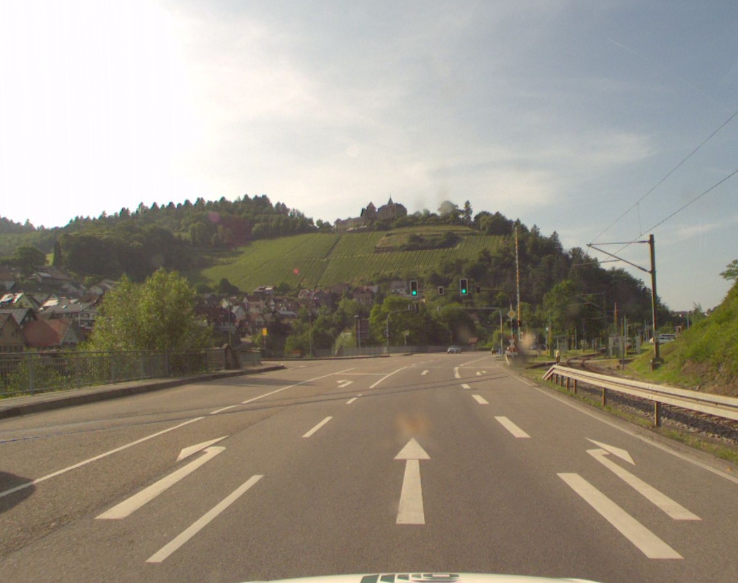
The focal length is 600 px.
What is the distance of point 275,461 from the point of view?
26.7 ft

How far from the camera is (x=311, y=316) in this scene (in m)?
65.5

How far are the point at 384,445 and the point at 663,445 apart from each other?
442cm

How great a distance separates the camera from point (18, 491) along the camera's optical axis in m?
6.63

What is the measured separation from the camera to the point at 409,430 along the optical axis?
1094cm

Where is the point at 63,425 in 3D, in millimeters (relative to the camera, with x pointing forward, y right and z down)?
(12604, -6248, 2755)

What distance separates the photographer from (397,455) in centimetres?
846

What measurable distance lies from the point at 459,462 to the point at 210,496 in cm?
329

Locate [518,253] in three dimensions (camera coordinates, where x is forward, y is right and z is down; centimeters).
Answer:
(5088, 1274, -309)

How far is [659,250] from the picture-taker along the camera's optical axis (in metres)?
31.9

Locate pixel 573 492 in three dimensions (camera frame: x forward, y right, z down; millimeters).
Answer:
(6088, 2153, 2086)

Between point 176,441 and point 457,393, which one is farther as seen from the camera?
point 457,393

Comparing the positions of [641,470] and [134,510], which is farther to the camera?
[641,470]

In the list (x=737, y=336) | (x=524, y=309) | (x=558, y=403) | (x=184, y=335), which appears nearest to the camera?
(x=558, y=403)

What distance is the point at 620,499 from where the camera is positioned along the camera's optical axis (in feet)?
18.9

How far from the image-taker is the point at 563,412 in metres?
13.8

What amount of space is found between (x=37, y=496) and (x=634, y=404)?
1396 cm

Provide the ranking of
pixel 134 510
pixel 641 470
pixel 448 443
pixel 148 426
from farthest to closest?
1. pixel 148 426
2. pixel 448 443
3. pixel 641 470
4. pixel 134 510

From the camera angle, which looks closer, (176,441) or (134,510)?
(134,510)

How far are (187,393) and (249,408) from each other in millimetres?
6026

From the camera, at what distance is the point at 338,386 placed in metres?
24.3

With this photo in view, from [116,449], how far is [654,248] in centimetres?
3110

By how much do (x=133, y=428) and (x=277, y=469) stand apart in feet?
17.6
